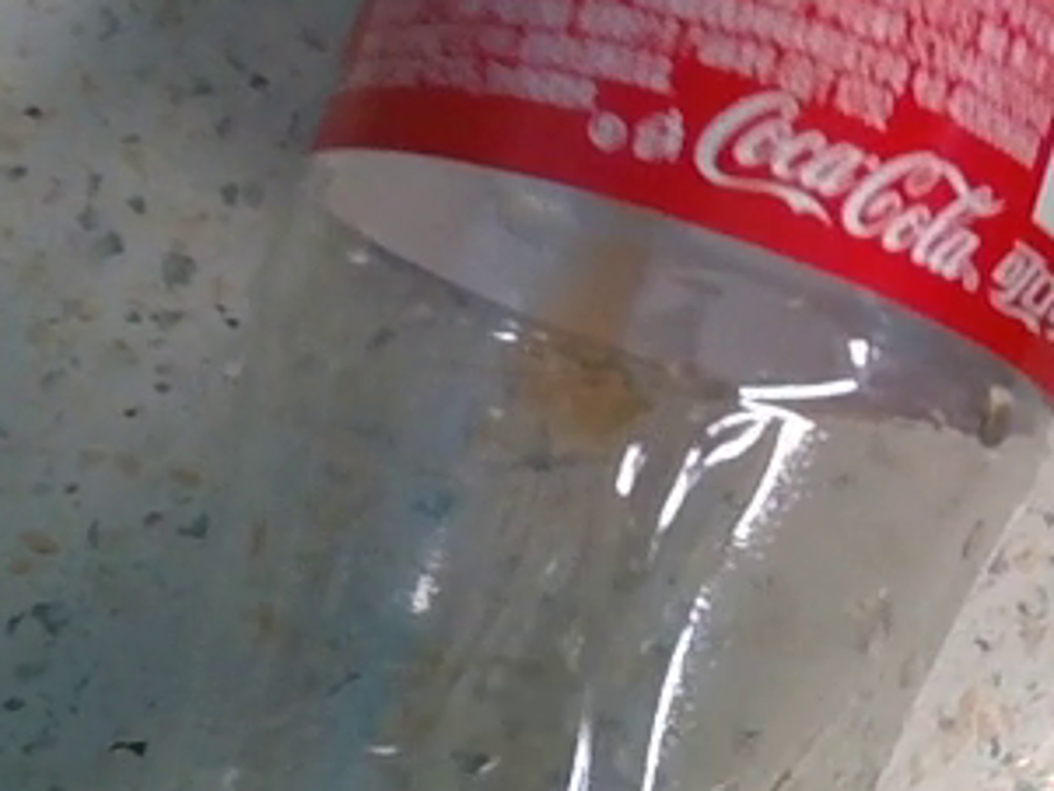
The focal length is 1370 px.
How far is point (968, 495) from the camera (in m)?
0.15
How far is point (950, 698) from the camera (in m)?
0.15
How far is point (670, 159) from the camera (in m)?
0.08
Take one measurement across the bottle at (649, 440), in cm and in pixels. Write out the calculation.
Physical size: about 8.2 cm
Endpoints: (252, 311), (988, 551)
Apparent size = sqrt((988 - 252)^2 + (551 - 311)^2) = 774 px
